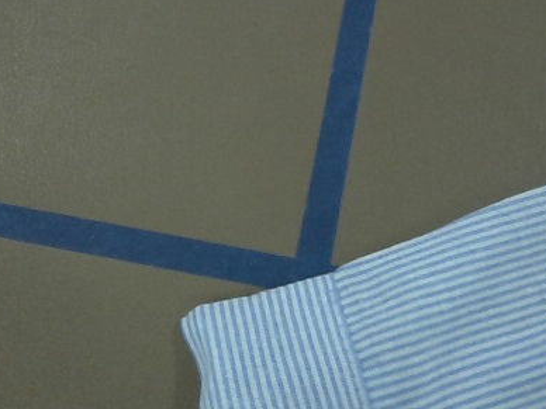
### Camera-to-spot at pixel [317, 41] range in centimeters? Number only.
20.6

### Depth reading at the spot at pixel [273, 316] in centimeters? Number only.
17.1

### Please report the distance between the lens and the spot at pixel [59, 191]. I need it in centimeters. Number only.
19.0

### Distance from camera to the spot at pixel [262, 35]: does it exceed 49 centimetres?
No

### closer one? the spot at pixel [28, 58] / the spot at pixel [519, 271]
spot at pixel [519, 271]

